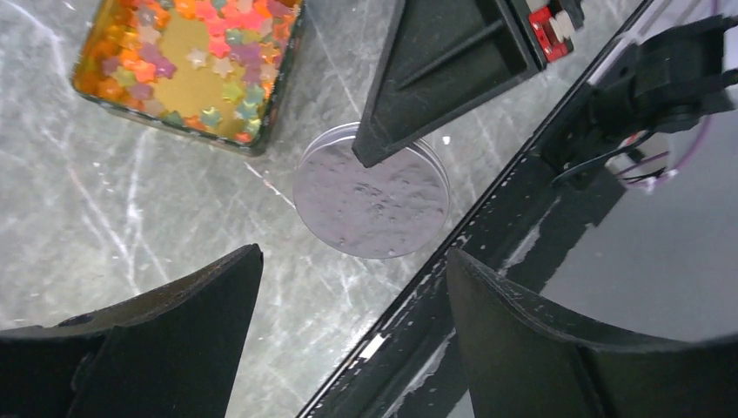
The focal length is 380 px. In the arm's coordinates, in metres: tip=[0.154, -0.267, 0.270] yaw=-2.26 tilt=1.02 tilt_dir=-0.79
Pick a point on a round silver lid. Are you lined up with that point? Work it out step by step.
Round silver lid: pixel (372, 209)
Spot straight below the gripper: (323, 257)
Gap right in the image ≈ 0.017 m
Gap up in the image ≈ 0.025 m
Image right, in the arm's axes = (cos(yaw), sin(yaw)) = (cos(-2.26), sin(-2.26)) = (-0.636, -0.772)
Image up, in the arm's axes = (-sin(yaw), cos(yaw)) = (0.772, -0.636)
Move = gap right × image right + gap up × image up = 0.017 × (-0.636, -0.772) + 0.025 × (0.772, -0.636) = (0.008, -0.029) m
Goal = tip + move = (0.154, -0.267) + (0.008, -0.029) = (0.162, -0.296) m
Length of the move = √(0.008² + (-0.029)²) = 0.030 m
Lined up (within 0.02 m)? 0.030 ≥ 0.02, so no
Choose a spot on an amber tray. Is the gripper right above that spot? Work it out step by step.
Amber tray: pixel (183, 67)
Spot straight below the gripper: (323, 257)
Gap right in the image ≈ -0.150 m
Gap up in the image ≈ 0.194 m
Image right, in the arm's axes = (cos(yaw), sin(yaw)) = (cos(-2.26), sin(-2.26)) = (-0.636, -0.772)
Image up, in the arm's axes = (-sin(yaw), cos(yaw)) = (0.772, -0.636)
Move = gap right × image right + gap up × image up = -0.150 × (-0.636, -0.772) + 0.194 × (0.772, -0.636) = (0.245, -0.008) m
Goal = tip + move = (0.154, -0.267) + (0.245, -0.008) = (0.399, -0.275) m
Length of the move = √(0.245² + (-0.008)²) = 0.245 m
Lined up (within 0.02 m)? 0.245 ≥ 0.02, so no
